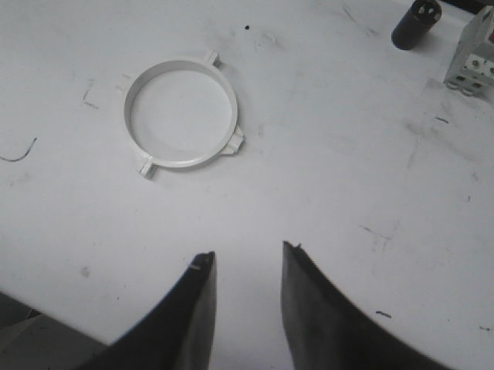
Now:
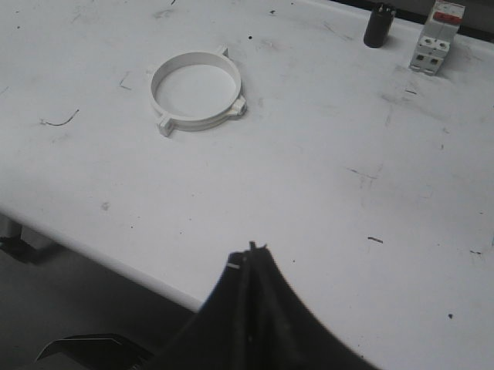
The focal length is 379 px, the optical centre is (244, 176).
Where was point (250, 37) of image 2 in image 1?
[247, 27]
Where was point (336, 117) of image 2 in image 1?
[351, 154]
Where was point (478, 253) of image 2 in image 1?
[487, 330]
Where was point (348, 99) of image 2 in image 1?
[366, 129]
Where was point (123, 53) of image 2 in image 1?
[83, 49]
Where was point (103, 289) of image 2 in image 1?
hidden
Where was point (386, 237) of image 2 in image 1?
[395, 310]
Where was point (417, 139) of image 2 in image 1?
[441, 188]
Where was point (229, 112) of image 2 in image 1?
[224, 151]
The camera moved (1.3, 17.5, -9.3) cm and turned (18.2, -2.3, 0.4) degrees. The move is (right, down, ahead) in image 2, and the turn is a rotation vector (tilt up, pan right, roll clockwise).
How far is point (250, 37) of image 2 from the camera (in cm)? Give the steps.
Match in image 1: (247, 27)
Lens distortion: small
Without the rotation = (247, 27) rotated by (-18.2, 2.3, -0.4) degrees = (261, 154)
Shift in y = 154 − 37 = 117 px
Pixels from centre = 154 − 176 = -22 px
Depth = (focal length × move down − pixels from centre × move ahead) / shift = (379 × 17.5 − (-22) × (-9.3)) / 117 = (6632.5 − 204.6) / 117 = 6427.9 / 117 = 54.9 cm
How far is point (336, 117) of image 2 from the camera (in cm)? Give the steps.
Match in image 1: (351, 154)
Lens distortion: small
Without the rotation = (351, 154) rotated by (-18.2, 2.3, -0.4) degrees = (372, 276)
Shift in y = 276 − 117 = 159 px
Pixels from centre = 276 − 176 = 100 px
Depth = (focal length × move down − pixels from centre × move ahead) / shift = (379 × 17.5 − 100 × (-9.3)) / 159 = (6632.5 − (-930)) / 159 = 7562.5 / 159 = 47.6 cm
